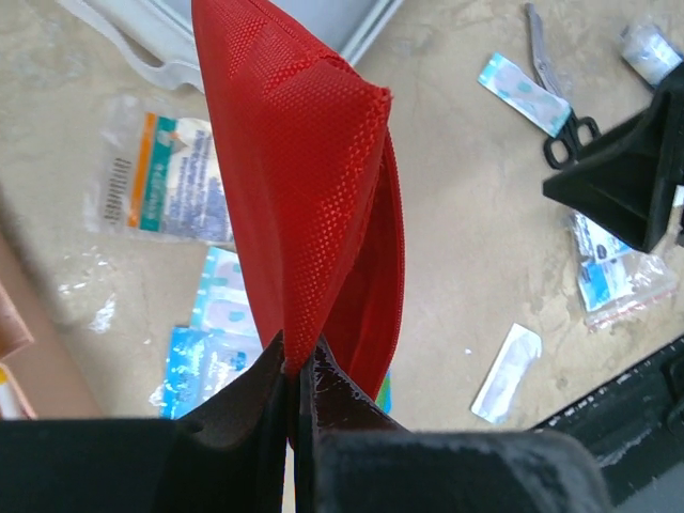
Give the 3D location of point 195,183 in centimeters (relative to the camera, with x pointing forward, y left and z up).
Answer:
(31.9, 10.4, 5.1)

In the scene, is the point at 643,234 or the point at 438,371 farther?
the point at 438,371

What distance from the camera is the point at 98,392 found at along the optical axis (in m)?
0.32

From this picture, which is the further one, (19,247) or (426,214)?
(426,214)

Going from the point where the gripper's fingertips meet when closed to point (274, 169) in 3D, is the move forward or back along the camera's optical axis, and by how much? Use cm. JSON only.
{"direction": "back", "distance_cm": 5.7}

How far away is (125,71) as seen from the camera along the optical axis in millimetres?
313

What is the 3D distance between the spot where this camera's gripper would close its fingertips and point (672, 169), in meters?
0.20

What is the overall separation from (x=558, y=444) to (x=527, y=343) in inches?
16.44

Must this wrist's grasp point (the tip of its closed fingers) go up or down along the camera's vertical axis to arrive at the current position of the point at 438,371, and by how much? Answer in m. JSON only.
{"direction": "down", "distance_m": 0.072}

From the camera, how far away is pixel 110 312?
12.43 inches

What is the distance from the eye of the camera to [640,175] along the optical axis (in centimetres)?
25.1

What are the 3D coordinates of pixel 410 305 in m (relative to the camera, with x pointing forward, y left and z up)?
(0.385, -0.057, -0.041)

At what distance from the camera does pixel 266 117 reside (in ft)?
0.30

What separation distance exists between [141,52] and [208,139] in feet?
0.23

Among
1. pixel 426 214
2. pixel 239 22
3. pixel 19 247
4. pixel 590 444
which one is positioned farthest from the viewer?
pixel 590 444

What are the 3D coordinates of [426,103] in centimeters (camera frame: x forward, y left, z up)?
(38.3, -7.0, 12.7)

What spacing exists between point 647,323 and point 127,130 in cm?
50.1

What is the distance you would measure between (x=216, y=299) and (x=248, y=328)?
3.2cm

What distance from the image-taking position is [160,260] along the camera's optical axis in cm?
32.4

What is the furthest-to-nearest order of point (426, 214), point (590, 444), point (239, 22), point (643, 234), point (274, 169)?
point (590, 444)
point (426, 214)
point (643, 234)
point (239, 22)
point (274, 169)

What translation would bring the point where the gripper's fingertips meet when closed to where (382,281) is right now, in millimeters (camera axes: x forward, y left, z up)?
(4, -26, 18)

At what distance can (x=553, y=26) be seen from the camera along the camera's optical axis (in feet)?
1.37

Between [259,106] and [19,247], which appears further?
[19,247]

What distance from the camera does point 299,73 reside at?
89 millimetres

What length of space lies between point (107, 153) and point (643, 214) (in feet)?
1.09

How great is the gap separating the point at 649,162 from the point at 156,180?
0.30 meters

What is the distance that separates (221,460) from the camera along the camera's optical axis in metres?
0.04
